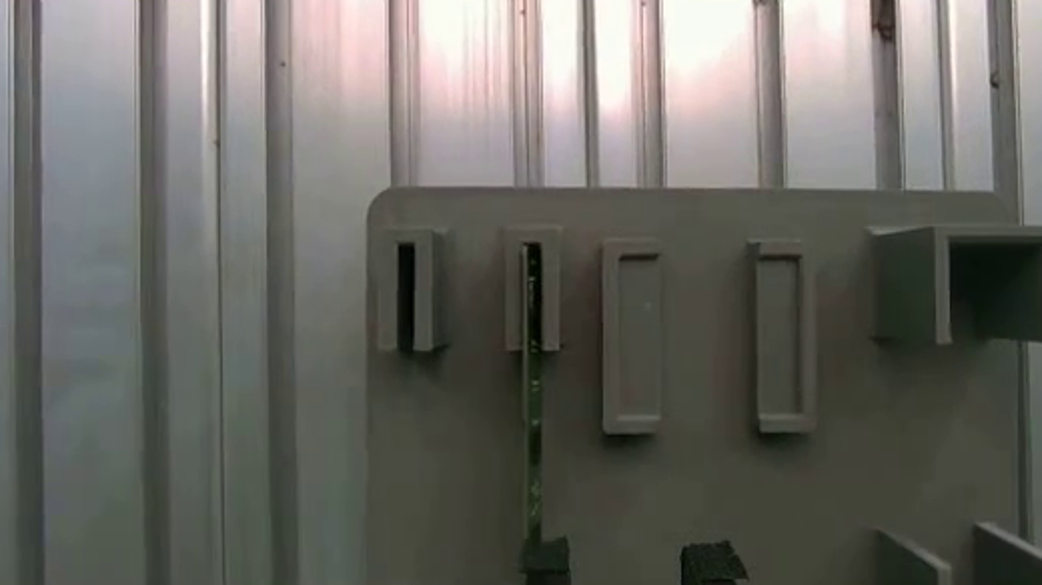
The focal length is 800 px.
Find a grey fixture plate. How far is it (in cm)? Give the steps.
Location: (906, 447)
Opposite edges: (367, 461), (1017, 465)
Apparent span = sqrt((1017 - 367)^2 + (465 - 461)^2) = 650 px
Actual span ≈ 20.6 cm
Distance from the camera = focal length * actual span / apparent span = 800 * 20.6 / 650 = 25.4 cm
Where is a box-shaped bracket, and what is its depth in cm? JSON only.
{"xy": [976, 279], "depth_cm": 24.8}
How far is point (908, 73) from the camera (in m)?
0.262
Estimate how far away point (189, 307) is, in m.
0.251
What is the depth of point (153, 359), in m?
0.250
